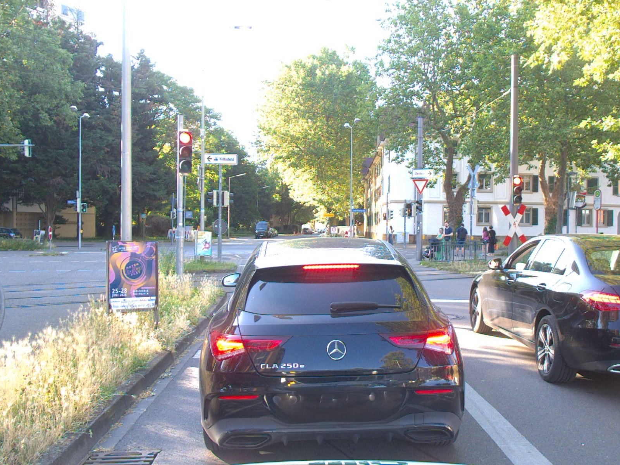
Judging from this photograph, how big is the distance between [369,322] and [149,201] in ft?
190

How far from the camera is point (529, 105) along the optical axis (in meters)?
32.3

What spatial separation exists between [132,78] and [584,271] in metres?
6.06

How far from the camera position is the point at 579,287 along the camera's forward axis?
19.2ft

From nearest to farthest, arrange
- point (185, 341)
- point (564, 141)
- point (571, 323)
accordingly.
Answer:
point (571, 323), point (185, 341), point (564, 141)

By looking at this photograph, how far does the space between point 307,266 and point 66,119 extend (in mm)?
45747

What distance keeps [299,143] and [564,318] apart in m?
59.9

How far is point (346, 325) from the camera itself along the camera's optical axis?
363cm

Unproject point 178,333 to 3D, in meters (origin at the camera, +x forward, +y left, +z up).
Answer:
(8.28, 1.73, -1.26)

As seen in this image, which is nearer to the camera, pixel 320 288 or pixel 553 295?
pixel 320 288

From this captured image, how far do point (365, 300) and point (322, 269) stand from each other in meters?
0.39

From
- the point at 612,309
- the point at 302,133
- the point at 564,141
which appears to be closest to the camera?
the point at 612,309

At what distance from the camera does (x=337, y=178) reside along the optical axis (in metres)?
62.8

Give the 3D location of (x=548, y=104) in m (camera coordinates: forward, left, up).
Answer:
(33.65, -12.95, 6.62)

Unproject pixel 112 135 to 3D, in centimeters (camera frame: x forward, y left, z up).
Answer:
(5621, 1765, 825)

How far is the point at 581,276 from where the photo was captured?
5960mm

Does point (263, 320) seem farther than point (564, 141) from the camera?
No

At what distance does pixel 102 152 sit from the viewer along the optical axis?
55.3m

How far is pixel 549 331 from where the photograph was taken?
6.28 meters

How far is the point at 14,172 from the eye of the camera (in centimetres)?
5895

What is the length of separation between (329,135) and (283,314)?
60.0m

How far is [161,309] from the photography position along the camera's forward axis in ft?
33.2

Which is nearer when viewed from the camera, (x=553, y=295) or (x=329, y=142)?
(x=553, y=295)
